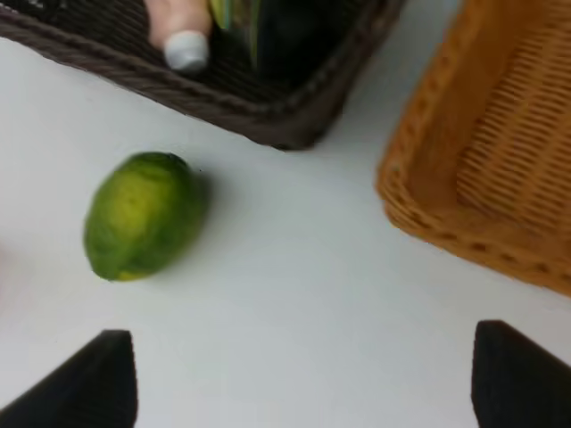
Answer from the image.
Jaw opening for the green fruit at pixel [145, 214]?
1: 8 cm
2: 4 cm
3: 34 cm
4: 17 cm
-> 1
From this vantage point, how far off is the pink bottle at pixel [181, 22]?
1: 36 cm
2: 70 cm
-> 1
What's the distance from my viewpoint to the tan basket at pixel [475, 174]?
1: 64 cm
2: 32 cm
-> 2
